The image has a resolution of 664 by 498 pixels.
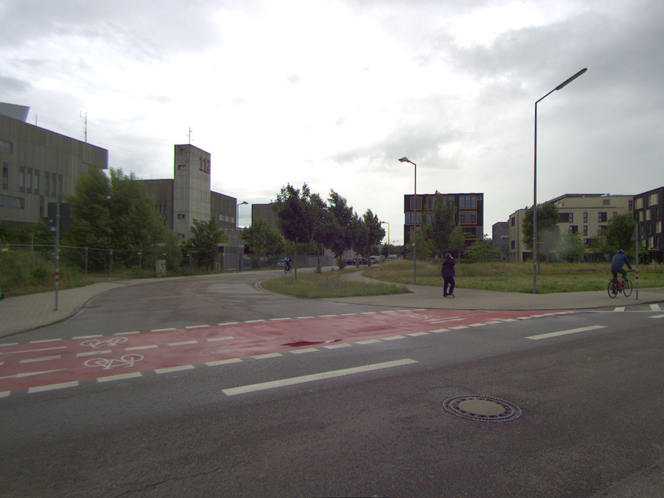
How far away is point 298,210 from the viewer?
1069 inches

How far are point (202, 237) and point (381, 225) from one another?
35.5 meters

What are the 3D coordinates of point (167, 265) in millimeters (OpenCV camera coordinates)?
(-13635, 1348, 35013)

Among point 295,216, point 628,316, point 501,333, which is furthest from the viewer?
point 295,216

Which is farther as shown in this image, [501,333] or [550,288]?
[550,288]

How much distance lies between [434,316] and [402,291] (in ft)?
26.0

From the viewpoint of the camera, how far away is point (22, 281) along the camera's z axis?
1906 cm

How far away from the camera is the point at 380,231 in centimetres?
6779

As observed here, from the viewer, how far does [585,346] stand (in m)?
6.80

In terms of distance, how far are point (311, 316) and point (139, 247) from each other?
2476cm

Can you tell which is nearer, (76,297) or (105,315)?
(105,315)

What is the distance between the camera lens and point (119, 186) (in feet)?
113

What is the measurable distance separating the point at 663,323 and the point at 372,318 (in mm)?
7055

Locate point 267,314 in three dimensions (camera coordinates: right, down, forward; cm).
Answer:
(-164, 164, 1067)

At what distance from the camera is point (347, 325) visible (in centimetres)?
889

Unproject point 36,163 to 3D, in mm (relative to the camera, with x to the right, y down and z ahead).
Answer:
(-51851, -14444, 75339)

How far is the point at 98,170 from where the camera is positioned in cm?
3335

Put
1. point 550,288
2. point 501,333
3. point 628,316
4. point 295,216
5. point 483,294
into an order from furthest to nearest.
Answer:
point 295,216 > point 550,288 > point 483,294 > point 628,316 > point 501,333

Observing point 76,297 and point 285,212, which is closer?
point 76,297

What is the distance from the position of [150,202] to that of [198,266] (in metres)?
6.93

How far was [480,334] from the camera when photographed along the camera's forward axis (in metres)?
7.96

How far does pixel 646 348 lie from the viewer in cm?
663

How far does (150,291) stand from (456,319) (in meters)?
13.4
